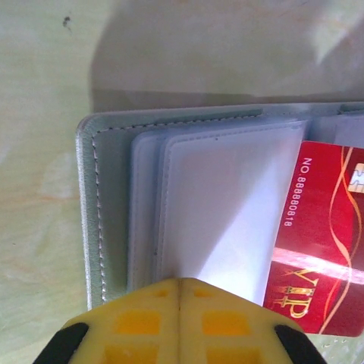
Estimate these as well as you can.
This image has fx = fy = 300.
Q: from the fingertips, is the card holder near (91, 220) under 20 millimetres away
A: No
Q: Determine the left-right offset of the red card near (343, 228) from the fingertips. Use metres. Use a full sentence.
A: Relative to the jaws, the side-to-side position of the red card near (343, 228) is 0.061 metres to the right.
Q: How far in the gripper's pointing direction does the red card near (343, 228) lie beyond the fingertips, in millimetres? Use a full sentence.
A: Along the tool axis, the red card near (343, 228) sits beyond the tool tip by 21 millimetres.
